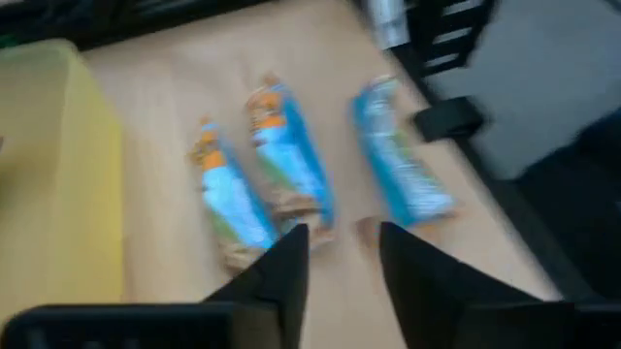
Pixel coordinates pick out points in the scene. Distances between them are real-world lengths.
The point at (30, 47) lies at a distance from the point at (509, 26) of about 1480 mm.
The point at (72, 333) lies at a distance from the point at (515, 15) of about 1616 mm.
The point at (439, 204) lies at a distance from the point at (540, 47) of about 1347 mm.
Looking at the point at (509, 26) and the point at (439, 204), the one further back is the point at (509, 26).
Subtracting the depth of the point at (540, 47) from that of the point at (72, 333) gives -1119 mm.
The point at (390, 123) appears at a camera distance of 206 mm.
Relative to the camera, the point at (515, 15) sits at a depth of 1244 mm.
